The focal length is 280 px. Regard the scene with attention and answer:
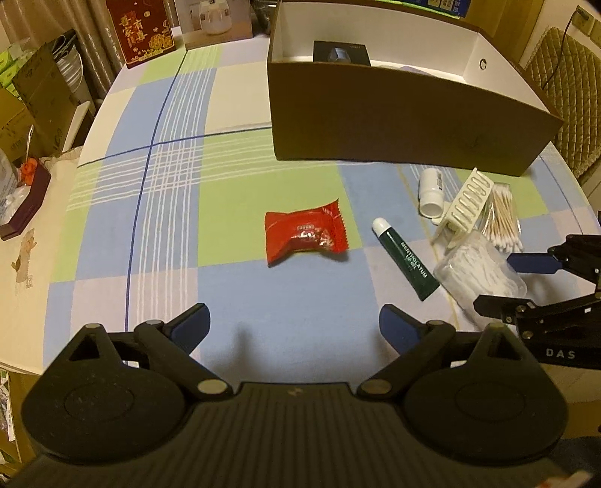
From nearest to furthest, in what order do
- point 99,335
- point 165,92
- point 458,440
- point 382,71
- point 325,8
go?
1. point 458,440
2. point 99,335
3. point 382,71
4. point 325,8
5. point 165,92

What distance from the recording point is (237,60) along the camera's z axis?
396 millimetres

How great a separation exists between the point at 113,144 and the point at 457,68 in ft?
1.912

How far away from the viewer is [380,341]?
8.14 inches

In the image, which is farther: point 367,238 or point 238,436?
point 367,238

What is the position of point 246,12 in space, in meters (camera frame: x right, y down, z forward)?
(-0.089, -0.415, 0.382)

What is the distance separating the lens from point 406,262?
0.227m

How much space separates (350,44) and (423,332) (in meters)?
0.408

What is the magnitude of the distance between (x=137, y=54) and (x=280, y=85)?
413mm

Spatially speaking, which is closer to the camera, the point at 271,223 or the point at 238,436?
the point at 238,436

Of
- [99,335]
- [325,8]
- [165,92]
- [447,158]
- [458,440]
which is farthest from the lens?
[165,92]

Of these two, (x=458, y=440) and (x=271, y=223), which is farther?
(x=271, y=223)

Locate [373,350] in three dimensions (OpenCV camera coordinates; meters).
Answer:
(0.063, 0.088, 0.204)

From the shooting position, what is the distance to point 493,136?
0.770 ft

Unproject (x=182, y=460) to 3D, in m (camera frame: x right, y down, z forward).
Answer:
(-0.020, 0.040, 0.036)

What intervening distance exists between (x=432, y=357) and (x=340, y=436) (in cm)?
4.1

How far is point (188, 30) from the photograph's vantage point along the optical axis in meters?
0.387

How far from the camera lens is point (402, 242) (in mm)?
232

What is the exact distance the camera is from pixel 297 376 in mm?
195

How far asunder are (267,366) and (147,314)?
11.5 cm

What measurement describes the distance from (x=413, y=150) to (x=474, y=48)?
1.009 feet

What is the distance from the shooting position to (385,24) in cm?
32.7

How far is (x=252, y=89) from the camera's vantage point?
35.5 centimetres
